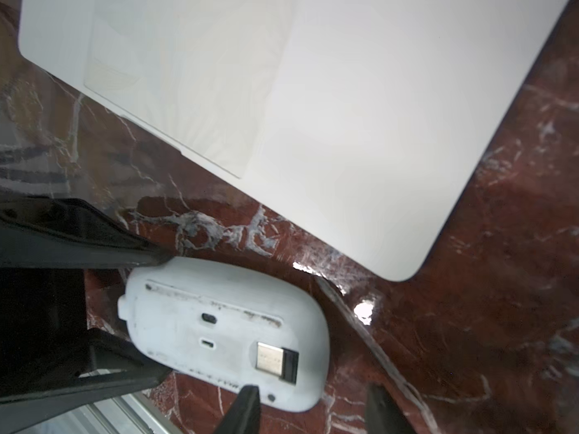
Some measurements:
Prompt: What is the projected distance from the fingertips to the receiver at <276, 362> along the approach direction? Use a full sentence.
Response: The axial distance from the jaws to the receiver at <276, 362> is 20 millimetres.

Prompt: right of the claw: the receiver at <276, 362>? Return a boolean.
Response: false

